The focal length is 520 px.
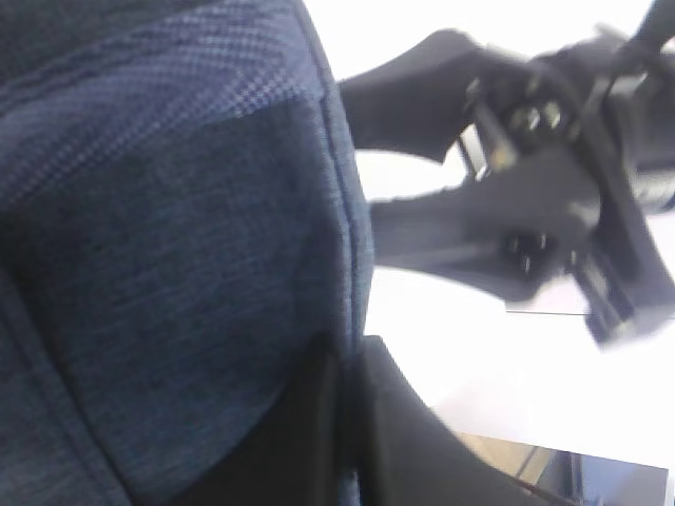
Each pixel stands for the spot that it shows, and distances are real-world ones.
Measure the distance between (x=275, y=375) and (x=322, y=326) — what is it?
1.5 cm

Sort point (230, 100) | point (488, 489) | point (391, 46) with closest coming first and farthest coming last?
point (488, 489)
point (230, 100)
point (391, 46)

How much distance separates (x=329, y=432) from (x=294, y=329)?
30mm

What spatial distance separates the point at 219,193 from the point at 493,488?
0.218ft

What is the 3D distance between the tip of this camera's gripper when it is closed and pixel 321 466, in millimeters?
50

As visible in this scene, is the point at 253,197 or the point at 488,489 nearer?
the point at 488,489

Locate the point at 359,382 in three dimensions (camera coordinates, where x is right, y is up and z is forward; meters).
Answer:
(0.004, -0.027, 0.097)

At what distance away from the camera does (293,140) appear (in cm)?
9.8

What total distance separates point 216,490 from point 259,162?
0.057m

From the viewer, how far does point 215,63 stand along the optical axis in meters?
0.089

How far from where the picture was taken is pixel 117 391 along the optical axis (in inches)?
4.09

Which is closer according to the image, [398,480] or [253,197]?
[398,480]

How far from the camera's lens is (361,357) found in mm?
104

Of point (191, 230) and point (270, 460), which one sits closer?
point (270, 460)

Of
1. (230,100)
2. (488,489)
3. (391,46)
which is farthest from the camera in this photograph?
(391,46)

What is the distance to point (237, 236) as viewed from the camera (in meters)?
0.102

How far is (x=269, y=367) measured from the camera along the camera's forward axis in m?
0.113

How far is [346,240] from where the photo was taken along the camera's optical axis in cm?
10.4

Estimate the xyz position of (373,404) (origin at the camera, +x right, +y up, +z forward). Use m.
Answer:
(0.006, -0.028, 0.087)

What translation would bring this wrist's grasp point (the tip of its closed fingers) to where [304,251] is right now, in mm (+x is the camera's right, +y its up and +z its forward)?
(-10, 32, -13)

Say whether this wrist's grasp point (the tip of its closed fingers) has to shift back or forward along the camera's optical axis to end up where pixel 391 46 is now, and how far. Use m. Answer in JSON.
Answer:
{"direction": "forward", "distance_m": 0.384}

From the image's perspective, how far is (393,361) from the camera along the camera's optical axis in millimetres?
103

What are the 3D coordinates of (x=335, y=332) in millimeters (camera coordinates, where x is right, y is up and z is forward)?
(0, -21, 111)

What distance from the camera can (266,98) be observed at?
9.3 cm

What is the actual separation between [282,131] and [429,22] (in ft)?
1.777
